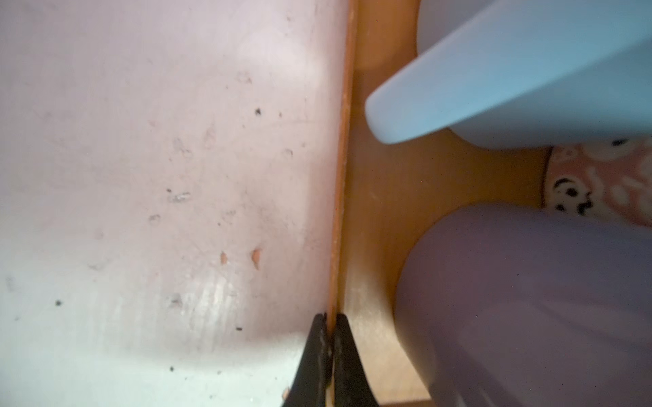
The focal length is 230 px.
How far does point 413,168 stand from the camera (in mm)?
96

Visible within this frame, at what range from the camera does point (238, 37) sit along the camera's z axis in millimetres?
78

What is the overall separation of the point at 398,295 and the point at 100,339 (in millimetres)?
118

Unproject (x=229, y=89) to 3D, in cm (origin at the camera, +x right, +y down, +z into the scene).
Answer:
(-3.5, -3.6, 8.0)

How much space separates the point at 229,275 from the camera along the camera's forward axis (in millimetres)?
90

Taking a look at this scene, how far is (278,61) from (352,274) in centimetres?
8.3

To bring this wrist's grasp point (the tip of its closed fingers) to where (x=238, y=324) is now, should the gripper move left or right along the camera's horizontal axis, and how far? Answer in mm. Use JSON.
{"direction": "left", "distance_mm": 36}

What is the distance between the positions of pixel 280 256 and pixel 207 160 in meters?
0.044

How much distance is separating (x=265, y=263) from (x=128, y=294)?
0.051 m

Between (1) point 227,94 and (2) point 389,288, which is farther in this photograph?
(2) point 389,288

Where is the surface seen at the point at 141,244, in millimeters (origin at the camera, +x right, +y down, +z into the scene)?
(-68, 15, 83)

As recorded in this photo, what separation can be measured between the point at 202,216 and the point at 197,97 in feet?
0.130

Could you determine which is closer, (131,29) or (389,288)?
(131,29)

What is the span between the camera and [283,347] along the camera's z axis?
0.099 meters

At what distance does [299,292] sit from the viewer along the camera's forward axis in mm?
96

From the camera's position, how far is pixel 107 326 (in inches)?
3.37

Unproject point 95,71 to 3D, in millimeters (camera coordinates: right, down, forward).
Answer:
(-75, -39, 73)

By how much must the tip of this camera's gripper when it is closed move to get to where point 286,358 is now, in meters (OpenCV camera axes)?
(-0.017, 0.014, 0.006)

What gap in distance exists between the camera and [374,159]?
0.093 meters

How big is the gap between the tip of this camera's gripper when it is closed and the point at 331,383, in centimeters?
2.3

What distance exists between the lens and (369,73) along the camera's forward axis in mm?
88

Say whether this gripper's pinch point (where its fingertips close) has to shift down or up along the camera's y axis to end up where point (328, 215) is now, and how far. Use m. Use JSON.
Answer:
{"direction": "up", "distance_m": 0.045}

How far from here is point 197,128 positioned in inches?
3.16

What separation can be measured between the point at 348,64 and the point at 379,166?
0.037m
